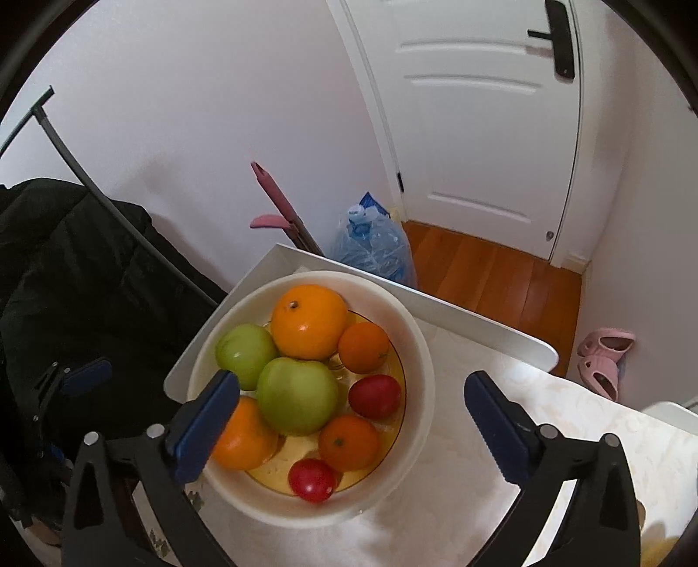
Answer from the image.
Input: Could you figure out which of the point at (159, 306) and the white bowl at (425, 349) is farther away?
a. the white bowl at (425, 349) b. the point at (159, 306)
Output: b
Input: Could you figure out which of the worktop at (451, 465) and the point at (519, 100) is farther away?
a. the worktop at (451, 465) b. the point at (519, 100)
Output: b
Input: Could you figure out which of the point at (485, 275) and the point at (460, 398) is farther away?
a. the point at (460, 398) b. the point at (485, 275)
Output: b
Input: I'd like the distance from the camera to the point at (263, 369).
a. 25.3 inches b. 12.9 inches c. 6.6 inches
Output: c
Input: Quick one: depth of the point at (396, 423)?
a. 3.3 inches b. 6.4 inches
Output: b
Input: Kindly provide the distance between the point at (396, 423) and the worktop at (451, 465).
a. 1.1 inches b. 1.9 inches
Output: b
